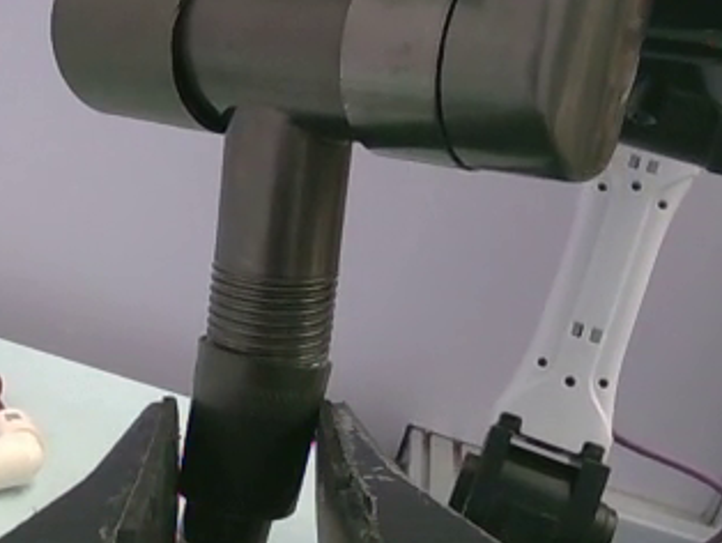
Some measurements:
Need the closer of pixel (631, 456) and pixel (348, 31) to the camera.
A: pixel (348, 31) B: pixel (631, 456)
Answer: A
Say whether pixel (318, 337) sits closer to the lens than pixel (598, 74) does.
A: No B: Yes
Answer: A
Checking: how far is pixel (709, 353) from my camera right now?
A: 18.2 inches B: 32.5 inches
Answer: B
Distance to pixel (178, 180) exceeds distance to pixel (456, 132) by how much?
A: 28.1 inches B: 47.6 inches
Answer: A
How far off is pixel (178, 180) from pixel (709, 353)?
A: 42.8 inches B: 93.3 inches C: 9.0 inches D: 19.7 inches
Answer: D
